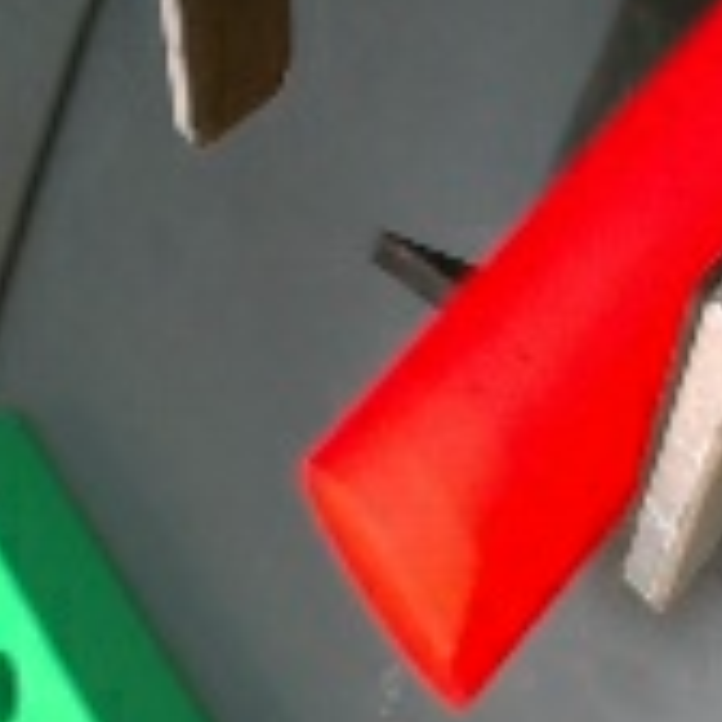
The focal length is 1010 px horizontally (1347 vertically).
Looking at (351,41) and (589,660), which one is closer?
(589,660)

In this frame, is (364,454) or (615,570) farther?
(615,570)

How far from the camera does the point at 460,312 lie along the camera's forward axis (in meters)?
0.205

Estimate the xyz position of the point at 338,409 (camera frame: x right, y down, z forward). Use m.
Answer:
(-0.008, 0.013, 0.353)

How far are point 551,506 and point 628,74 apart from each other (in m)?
0.141

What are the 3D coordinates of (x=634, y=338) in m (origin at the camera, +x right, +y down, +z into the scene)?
(0.053, -0.003, 0.196)

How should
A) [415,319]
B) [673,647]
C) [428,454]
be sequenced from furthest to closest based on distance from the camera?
[415,319] → [673,647] → [428,454]

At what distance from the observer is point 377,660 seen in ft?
1.108

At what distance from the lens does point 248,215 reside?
380 millimetres

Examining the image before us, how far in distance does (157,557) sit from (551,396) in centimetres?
24.2

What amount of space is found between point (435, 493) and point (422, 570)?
0.011m

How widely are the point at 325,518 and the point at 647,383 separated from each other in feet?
0.223

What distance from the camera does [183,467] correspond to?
391 millimetres

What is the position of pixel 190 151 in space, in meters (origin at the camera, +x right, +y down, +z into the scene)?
(-0.066, -0.060, 0.398)

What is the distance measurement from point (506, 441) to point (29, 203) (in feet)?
1.041

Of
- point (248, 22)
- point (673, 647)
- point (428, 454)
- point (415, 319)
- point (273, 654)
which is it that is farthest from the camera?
point (273, 654)

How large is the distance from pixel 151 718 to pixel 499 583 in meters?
0.212

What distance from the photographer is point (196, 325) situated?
392mm

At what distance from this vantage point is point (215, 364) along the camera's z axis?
1.262 feet

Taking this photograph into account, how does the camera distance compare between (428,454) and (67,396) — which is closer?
(428,454)

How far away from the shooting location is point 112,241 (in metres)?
0.419

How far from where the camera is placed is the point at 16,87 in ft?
1.397

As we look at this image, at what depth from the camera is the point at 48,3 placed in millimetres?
419
